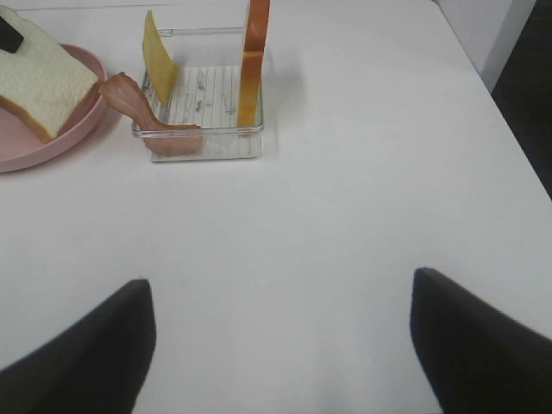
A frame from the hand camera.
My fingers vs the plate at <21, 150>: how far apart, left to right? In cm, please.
left 26.5
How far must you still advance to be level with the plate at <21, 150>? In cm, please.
35.6
